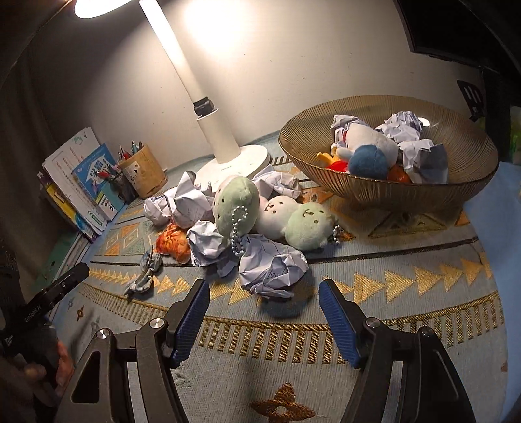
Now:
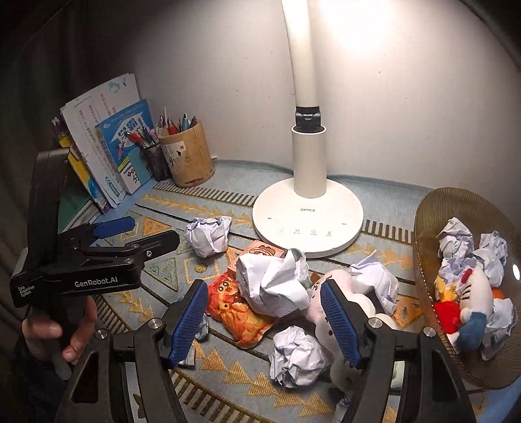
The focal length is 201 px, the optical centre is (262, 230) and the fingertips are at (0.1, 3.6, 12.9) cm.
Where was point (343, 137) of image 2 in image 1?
[242, 111]
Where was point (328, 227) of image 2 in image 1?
[239, 170]
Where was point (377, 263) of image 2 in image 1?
[272, 171]
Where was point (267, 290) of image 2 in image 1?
[176, 198]
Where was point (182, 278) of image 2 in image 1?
[147, 246]
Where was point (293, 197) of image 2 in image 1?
[217, 166]
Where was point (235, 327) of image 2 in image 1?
[173, 248]
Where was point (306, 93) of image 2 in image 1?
[194, 91]
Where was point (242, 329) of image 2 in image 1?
[177, 245]
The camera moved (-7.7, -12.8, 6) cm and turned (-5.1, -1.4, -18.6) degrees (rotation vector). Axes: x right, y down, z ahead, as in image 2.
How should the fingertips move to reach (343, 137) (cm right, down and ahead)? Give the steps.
In image 1: (242, 111)
Lens distortion: too large to triangulate
Depth ≈ 27.7 cm
Right of the camera ≈ 12.8 cm
Down from the camera ≈ -14.8 cm
Offset = (right, down, depth) - fingertips = (12.8, -14.8, 27.7) - (0.1, 3.6, 12.9) = (12.7, -18.4, 14.8) cm
If I closed now, would that point be between the fingertips? no
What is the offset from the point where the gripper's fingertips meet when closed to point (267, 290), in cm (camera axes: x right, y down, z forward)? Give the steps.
In image 1: (176, 198)
Lens distortion: small
With the camera's turn undone = (176, 198) rotated by (5.1, 1.4, 18.6) degrees = (197, 154)
Shift in y = 154 - 290 = -136 px
Pixels from centre = 154 - 230 = -76 px
Depth = (focal length · move down - pixels from centre · move ahead) / shift = (201 · (-12.8) - (-76) · 6) / (-136) = (-2572.8 - (-456)) / (-136) = -2116.8 / (-136) = 15.6 cm
Right of the camera ≈ 0.4 cm
Down from the camera ≈ 4.8 cm
Offset = (right, down, depth) - fingertips = (0.4, 4.8, 15.6) - (0.1, 3.6, 12.9) = (0.3, 1.2, 2.7) cm
If I closed now, would that point be between the fingertips? no
